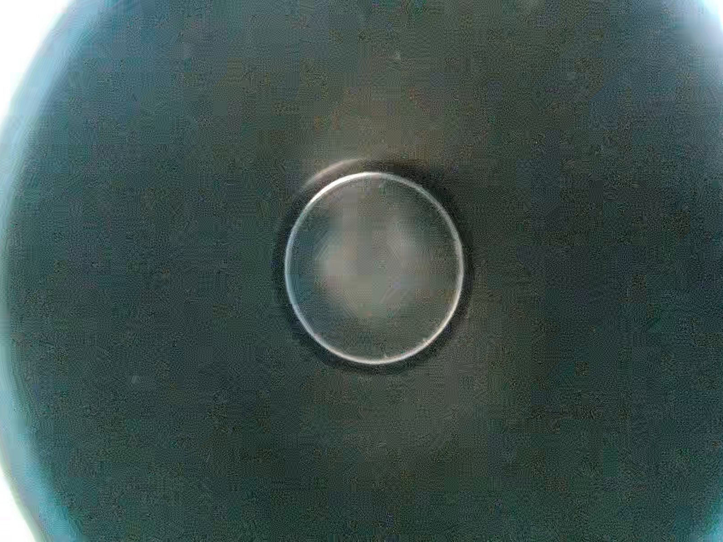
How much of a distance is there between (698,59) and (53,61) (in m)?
0.09

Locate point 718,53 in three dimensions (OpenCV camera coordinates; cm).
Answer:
(6.5, -3.7, 5.4)

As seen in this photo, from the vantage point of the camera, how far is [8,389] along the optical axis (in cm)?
3.9

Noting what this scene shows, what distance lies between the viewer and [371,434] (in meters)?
0.08

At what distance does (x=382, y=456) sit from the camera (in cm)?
7.7

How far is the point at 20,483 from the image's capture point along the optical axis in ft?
0.12

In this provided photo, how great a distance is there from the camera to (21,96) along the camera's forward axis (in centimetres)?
3.9

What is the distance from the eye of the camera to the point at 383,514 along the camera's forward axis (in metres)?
0.06

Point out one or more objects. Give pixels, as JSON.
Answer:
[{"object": "black mug", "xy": [374, 267]}]

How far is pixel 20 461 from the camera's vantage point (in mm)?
38

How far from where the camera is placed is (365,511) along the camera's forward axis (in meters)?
0.09

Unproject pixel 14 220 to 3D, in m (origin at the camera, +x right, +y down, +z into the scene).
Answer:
(-0.046, -0.006, 0.039)
